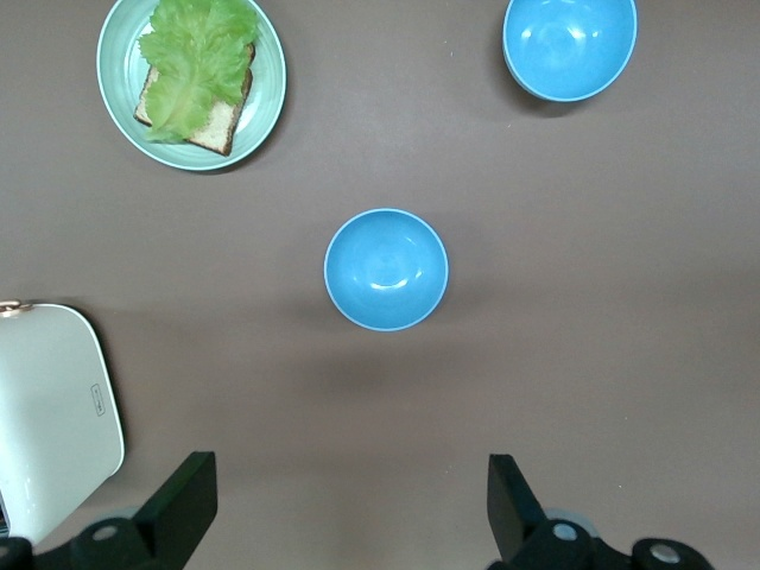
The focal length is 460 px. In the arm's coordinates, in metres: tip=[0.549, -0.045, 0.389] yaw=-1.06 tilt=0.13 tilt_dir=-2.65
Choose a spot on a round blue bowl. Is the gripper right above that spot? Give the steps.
Round blue bowl: pixel (386, 261)
Going straight down, the gripper lands at: (375, 273)
Gap right in the image ≈ 0.014 m
Gap up in the image ≈ 0.013 m
Image right, in the arm's axes = (cos(yaw), sin(yaw)) = (cos(-1.06), sin(-1.06)) = (0.489, -0.872)
Image up, in the arm's axes = (-sin(yaw), cos(yaw)) = (0.872, 0.489)
Move = gap right × image right + gap up × image up = 0.014 × (0.489, -0.872) + 0.013 × (0.872, 0.489) = (0.018, -0.006) m
Target = tip + move = (0.549, -0.045) + (0.018, -0.006) = (0.567, -0.051) m
Distance to move = √(0.018² + (-0.006)²) = 0.019 m
Lined up (within 0.02 m)? 0.019 < 0.02, so yes
